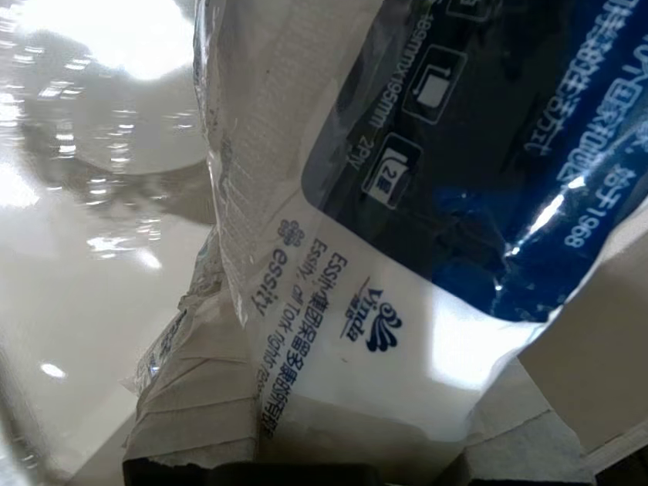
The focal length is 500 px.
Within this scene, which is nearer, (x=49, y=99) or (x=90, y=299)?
(x=49, y=99)

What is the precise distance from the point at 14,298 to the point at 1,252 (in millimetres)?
36

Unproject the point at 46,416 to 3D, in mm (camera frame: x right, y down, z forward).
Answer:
(-223, 140, 378)

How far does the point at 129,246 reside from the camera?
1.019ft

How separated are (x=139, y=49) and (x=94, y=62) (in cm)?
2.3

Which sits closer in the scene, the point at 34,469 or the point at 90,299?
the point at 90,299

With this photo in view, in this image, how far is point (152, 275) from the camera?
0.328 meters

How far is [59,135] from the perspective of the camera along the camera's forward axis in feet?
0.842

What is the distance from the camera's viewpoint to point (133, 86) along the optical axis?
9.41 inches

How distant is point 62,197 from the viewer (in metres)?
0.280

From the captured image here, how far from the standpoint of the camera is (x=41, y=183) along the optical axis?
0.893ft

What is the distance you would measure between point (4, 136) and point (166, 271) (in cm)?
12.6

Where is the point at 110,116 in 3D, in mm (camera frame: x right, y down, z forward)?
(-109, -65, 248)

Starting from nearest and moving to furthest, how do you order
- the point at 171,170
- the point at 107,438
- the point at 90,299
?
1. the point at 171,170
2. the point at 90,299
3. the point at 107,438

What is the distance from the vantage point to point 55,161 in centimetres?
26.6

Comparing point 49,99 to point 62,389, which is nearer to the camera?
point 49,99

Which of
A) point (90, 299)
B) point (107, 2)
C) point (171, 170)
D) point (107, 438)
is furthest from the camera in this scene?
point (107, 438)

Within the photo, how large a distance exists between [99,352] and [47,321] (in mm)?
46

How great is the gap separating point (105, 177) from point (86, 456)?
28.0cm

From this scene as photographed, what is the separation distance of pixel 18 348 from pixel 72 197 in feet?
0.444

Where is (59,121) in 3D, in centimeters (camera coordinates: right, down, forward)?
(-13.9, -6.4, 25.2)

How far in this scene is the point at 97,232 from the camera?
0.298 meters

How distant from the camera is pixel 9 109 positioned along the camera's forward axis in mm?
244
